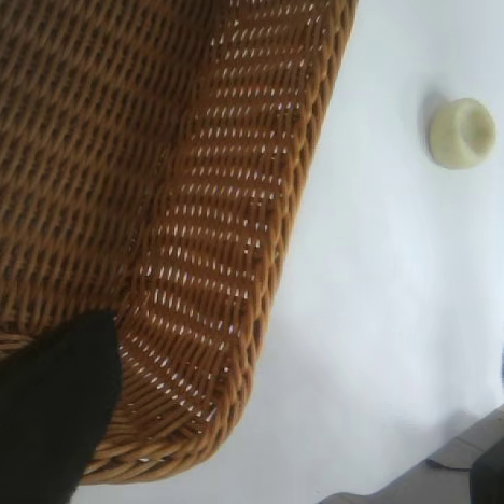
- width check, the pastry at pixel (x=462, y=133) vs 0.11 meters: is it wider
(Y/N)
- N
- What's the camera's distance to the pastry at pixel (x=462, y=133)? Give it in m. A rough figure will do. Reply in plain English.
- The z-distance from the camera to the pastry at pixel (x=462, y=133) is 0.46 meters.
